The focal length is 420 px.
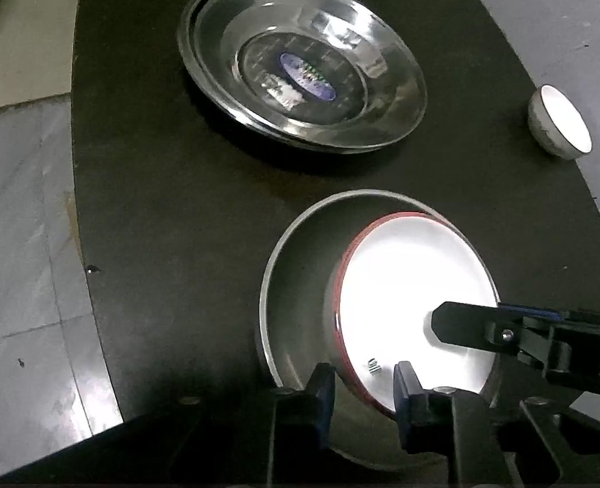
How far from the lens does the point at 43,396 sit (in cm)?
75.1

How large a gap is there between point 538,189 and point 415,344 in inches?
10.06

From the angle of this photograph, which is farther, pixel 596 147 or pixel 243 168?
pixel 596 147

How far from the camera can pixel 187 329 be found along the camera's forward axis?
184 millimetres

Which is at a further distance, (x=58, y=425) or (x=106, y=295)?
(x=58, y=425)

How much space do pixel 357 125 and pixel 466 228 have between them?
108 mm

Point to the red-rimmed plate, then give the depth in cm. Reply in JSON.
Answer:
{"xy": [412, 300], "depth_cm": 18.3}

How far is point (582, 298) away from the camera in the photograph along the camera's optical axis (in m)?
0.313

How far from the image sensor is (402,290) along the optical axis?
0.181m

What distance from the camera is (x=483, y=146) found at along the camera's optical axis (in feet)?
1.085

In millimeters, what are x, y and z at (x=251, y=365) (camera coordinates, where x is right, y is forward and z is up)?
(-23, 188, -55)

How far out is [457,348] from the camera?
0.614 ft

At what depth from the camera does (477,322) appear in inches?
6.30

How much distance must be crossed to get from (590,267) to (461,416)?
346mm

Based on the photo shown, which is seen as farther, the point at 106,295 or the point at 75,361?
the point at 75,361

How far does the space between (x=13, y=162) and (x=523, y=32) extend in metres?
1.120

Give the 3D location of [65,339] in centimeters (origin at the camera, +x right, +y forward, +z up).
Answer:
(-52.5, 81.9, -19.6)

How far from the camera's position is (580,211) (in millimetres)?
368
